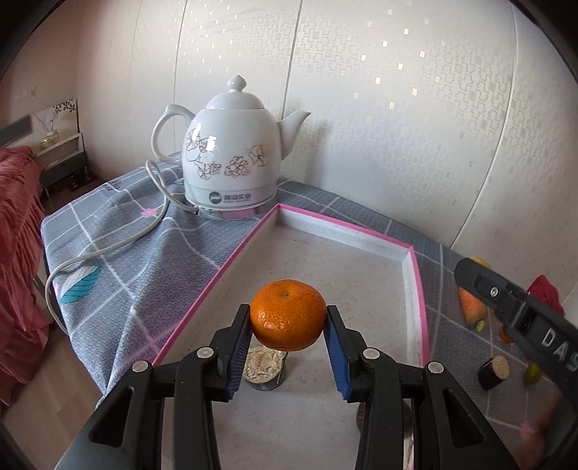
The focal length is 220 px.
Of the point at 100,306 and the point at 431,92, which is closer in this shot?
the point at 100,306

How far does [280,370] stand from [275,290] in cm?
6.2

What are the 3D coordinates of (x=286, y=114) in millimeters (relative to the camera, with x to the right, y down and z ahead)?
(-2, -269, 375)

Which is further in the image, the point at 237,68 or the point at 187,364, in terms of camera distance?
the point at 237,68

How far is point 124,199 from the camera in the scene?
292 millimetres

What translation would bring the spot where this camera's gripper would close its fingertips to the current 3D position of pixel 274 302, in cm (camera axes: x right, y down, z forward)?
(-0.6, -1.1, -2.7)

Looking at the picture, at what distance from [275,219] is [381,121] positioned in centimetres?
24.5

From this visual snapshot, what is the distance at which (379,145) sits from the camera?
0.322 m

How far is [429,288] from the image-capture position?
0.244 metres

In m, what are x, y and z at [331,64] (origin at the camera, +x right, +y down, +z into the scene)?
(0.076, -0.326, 0.278)

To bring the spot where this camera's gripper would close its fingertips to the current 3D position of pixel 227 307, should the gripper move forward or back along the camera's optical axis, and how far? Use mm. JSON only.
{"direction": "forward", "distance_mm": 60}

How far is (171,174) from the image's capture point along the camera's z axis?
37.0 cm

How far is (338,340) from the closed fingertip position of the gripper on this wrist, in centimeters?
5.0

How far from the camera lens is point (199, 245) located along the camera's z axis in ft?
0.817

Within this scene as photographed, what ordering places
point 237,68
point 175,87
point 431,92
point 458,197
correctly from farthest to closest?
1. point 175,87
2. point 237,68
3. point 458,197
4. point 431,92

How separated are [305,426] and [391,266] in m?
0.215

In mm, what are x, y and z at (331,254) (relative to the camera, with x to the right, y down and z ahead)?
(54, 3, 267)

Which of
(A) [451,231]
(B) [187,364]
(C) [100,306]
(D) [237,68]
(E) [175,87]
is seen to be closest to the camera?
(B) [187,364]

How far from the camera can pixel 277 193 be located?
1.238 feet

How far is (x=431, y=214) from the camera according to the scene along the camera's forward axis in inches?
13.07

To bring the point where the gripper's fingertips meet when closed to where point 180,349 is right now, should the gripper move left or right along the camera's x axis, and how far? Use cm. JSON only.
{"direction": "left", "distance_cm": 7.9}

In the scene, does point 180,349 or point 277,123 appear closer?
point 180,349

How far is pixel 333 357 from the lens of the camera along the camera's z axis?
0.087 meters

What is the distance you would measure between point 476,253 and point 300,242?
344 millimetres

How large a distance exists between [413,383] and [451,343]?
19.0cm

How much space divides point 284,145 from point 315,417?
32.2cm

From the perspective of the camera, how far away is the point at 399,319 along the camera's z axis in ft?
0.665
